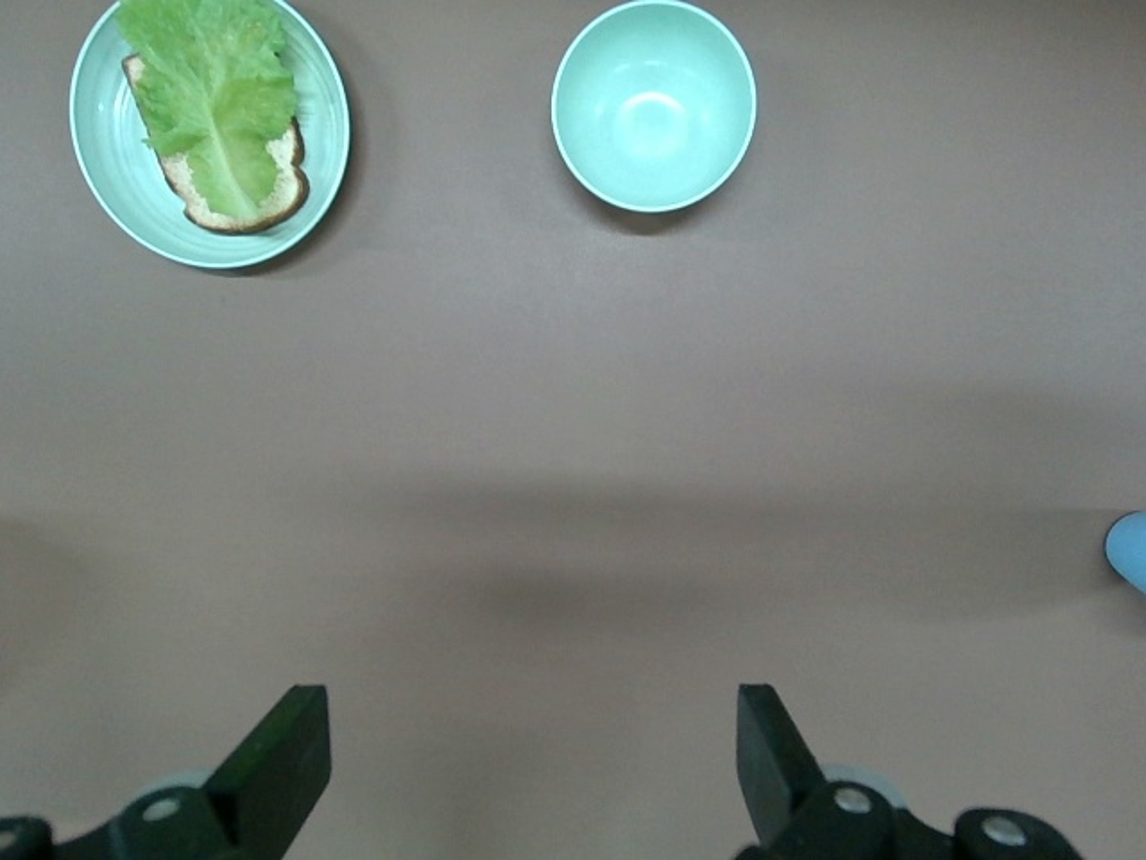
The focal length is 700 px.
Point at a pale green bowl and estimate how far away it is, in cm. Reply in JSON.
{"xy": [654, 88], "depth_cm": 49.1}
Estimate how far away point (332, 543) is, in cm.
56.1
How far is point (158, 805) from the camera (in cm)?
10.3
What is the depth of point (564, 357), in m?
0.535
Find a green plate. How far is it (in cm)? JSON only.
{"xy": [117, 162], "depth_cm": 50.7}
